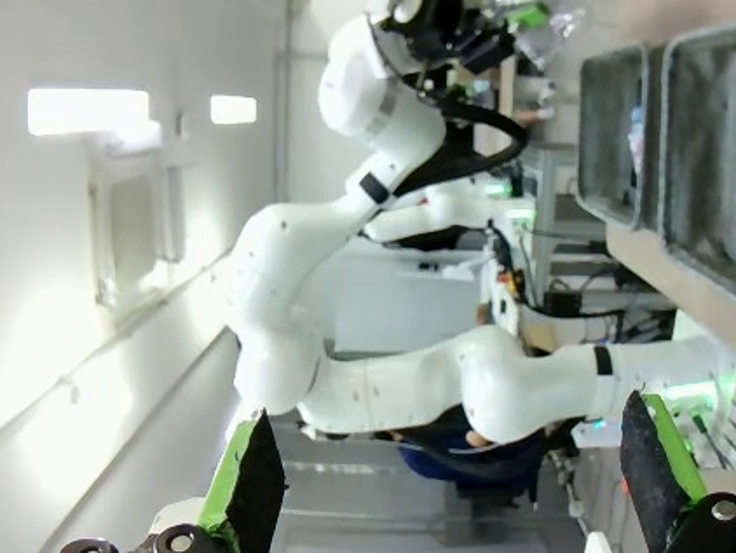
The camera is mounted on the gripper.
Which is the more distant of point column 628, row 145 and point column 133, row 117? point column 133, row 117
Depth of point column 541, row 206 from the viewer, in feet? 7.4
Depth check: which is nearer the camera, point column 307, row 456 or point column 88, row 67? point column 88, row 67
